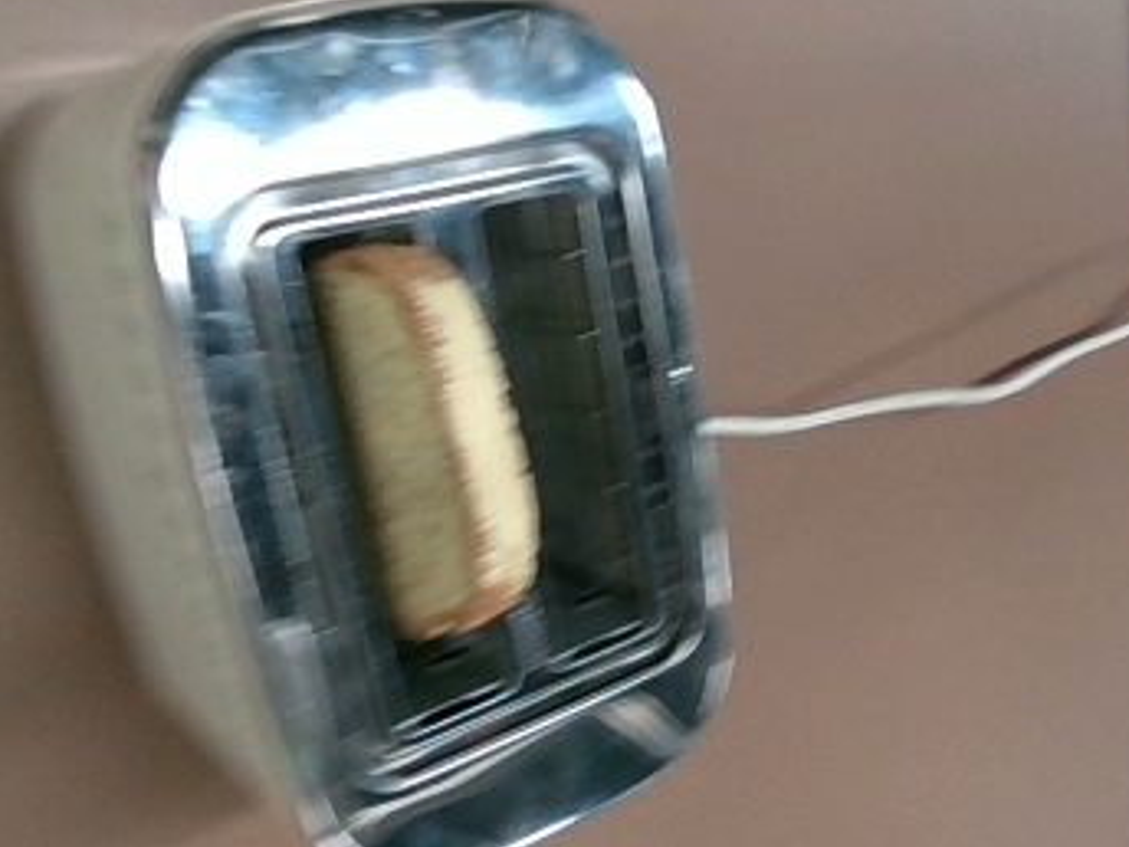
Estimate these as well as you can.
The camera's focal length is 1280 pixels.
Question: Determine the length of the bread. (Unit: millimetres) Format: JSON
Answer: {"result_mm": 100}

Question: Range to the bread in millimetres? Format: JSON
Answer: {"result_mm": 321}

